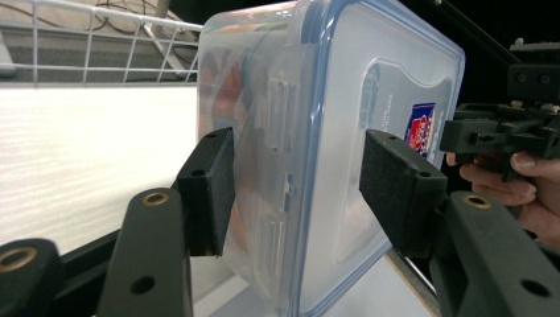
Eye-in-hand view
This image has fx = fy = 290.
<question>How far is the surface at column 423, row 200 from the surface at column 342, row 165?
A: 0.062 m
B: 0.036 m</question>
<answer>A</answer>
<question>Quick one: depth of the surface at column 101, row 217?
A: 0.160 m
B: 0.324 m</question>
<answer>B</answer>
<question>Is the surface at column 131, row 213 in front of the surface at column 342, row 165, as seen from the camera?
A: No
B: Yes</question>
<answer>B</answer>
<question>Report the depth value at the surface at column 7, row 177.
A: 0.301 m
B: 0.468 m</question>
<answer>A</answer>
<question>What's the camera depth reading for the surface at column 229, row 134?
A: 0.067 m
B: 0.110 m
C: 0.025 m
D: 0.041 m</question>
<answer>B</answer>
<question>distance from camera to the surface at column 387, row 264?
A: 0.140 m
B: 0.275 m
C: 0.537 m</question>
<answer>C</answer>
